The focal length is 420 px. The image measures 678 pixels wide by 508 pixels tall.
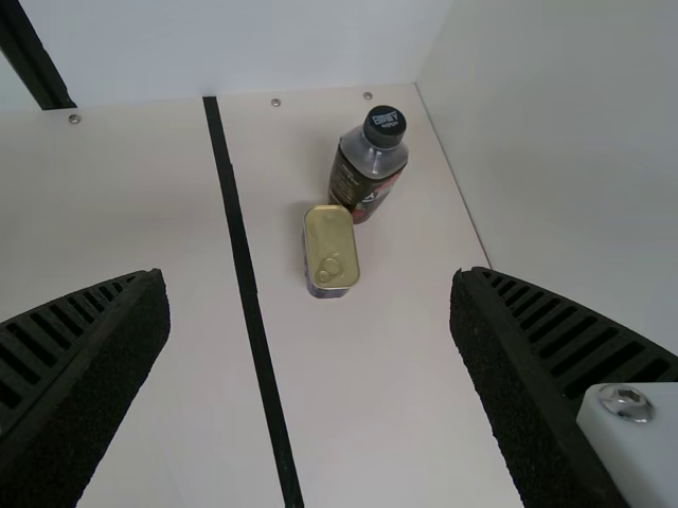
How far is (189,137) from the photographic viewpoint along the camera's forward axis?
540mm

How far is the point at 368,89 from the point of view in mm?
630

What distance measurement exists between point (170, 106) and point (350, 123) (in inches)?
9.69

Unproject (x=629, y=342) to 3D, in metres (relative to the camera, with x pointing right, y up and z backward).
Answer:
(0.053, -0.016, -0.076)

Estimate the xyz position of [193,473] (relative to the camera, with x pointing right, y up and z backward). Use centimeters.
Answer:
(-14.1, -21.2, -39.6)

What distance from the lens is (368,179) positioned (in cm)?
42.7

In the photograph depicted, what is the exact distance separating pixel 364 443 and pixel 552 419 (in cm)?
41.0

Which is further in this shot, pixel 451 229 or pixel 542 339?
pixel 451 229

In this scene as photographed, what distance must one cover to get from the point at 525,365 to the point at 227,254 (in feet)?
1.461

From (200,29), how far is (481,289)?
0.499 metres

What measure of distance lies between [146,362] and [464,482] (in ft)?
1.441

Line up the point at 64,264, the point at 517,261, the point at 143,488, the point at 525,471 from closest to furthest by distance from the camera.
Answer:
1. the point at 525,471
2. the point at 143,488
3. the point at 64,264
4. the point at 517,261

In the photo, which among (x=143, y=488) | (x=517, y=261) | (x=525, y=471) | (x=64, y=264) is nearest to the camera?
(x=525, y=471)

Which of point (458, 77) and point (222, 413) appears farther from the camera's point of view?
point (458, 77)

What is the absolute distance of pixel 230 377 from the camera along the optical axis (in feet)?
1.433

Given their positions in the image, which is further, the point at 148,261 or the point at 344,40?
the point at 344,40

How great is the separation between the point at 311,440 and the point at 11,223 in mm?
406

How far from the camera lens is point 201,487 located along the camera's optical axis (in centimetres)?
39.3

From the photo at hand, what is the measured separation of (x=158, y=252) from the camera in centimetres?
47.4

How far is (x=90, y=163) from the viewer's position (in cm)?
50.1

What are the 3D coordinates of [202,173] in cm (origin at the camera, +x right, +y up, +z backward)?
(-17.2, 10.1, -52.4)

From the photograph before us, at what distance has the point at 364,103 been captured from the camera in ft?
2.028

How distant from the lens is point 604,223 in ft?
1.272
